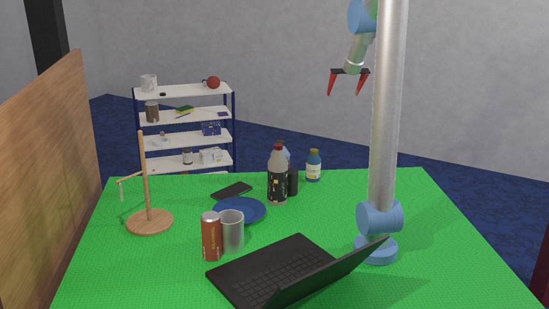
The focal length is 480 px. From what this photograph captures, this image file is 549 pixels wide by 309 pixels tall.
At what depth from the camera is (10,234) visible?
3.330ft

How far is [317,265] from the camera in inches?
49.96

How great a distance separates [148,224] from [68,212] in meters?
0.23

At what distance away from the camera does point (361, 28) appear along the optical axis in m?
1.28

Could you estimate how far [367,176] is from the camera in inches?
69.83

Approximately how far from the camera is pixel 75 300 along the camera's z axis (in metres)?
1.15

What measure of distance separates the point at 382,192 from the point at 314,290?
303 mm

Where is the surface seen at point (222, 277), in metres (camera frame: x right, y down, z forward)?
(-0.134, 0.315, 1.218)

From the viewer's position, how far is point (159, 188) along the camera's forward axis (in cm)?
166.5

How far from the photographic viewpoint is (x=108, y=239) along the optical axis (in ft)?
4.54

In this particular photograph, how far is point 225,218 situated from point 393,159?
0.50 m

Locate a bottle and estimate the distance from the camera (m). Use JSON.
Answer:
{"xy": [277, 177], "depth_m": 1.524}

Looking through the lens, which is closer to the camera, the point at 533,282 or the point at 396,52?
the point at 396,52

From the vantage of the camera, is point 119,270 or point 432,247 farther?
point 432,247

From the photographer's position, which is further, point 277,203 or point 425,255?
point 277,203

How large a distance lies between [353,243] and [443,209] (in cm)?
41.6

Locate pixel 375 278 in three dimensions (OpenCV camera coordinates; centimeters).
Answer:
(26.6, 32.3, 124.5)

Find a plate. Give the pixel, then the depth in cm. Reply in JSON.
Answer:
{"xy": [244, 205], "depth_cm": 156.1}

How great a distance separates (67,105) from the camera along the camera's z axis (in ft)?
4.60

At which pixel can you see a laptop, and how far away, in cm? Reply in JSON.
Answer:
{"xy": [282, 267], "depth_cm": 125.9}

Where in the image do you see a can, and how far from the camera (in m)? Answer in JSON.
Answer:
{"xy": [211, 235], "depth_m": 1.256}
